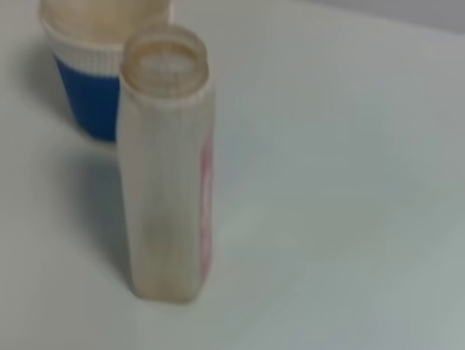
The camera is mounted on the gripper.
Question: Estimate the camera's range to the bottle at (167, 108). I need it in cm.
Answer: roughly 32.8cm

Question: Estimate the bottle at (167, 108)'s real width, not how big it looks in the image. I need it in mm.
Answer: roughly 44mm

